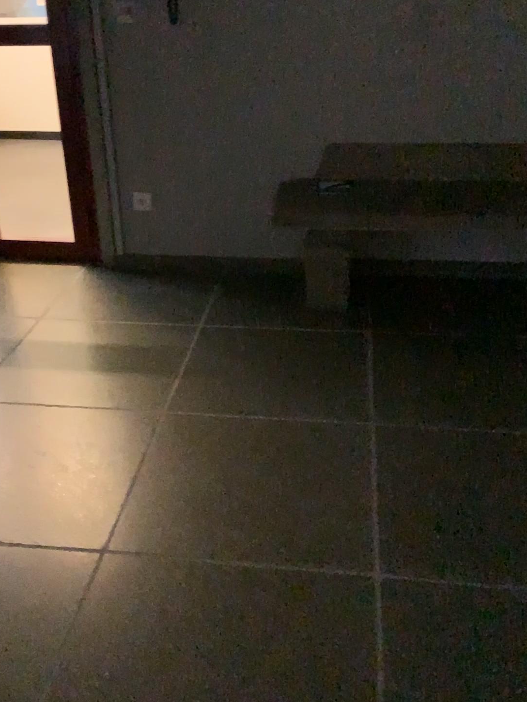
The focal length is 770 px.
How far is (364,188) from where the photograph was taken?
3188 millimetres

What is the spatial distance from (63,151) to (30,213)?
16.3 inches

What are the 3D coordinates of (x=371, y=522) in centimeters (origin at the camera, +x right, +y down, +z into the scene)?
(29, 46, 207)

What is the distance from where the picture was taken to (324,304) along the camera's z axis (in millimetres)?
3250

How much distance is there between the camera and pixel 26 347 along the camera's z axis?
9.79 ft

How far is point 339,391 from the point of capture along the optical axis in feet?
8.77

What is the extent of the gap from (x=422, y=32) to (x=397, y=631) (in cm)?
240

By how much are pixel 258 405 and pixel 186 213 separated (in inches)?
53.6

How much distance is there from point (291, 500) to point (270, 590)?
352mm

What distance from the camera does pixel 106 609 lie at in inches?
70.9

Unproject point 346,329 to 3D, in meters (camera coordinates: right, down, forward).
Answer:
(0.33, -0.09, 3.10)

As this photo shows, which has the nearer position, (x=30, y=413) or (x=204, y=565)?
(x=204, y=565)

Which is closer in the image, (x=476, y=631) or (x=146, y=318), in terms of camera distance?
(x=476, y=631)

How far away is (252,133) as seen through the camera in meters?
3.41

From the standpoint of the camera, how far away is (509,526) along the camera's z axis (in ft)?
6.76

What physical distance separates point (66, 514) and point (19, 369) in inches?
35.2

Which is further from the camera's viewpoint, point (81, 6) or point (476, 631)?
point (81, 6)

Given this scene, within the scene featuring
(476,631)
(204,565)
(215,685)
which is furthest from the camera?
(204,565)

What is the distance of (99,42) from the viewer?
3.30 meters

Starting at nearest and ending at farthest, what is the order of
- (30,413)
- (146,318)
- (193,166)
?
1. (30,413)
2. (146,318)
3. (193,166)

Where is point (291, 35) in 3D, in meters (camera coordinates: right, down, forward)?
(0.12, -1.32, 3.20)

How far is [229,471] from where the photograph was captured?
229 centimetres

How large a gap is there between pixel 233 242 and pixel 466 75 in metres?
1.25
